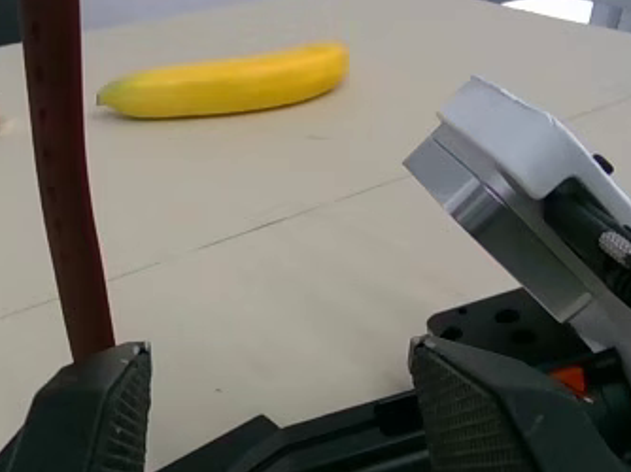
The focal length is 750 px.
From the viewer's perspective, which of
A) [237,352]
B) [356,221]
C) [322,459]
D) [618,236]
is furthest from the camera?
[356,221]

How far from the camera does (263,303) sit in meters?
0.321

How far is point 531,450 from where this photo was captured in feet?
0.226

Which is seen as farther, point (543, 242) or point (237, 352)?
point (237, 352)

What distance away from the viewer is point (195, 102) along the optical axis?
1.599 feet

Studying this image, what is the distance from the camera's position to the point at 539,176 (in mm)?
155

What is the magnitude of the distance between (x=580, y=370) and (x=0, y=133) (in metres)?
0.417

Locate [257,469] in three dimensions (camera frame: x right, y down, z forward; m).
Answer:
(-0.016, 0.065, 0.204)

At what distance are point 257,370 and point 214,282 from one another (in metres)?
0.067

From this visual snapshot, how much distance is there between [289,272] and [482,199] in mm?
187

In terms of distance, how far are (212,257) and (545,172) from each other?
22.0cm

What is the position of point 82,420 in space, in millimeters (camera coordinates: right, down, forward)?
(-22, 17, 67)

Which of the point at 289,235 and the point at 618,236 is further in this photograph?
the point at 289,235

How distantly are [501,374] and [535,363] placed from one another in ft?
0.366

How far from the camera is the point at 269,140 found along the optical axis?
1.552ft

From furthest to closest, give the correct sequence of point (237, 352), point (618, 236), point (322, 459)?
point (237, 352) → point (322, 459) → point (618, 236)

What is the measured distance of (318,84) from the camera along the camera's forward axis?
51.7cm

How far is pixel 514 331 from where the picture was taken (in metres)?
0.202

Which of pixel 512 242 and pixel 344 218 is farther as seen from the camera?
pixel 344 218

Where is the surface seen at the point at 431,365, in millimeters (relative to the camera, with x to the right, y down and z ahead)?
(14, 17, 96)

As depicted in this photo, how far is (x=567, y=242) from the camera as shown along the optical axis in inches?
6.15

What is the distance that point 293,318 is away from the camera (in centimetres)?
31.2

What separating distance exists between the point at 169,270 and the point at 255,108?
0.193m
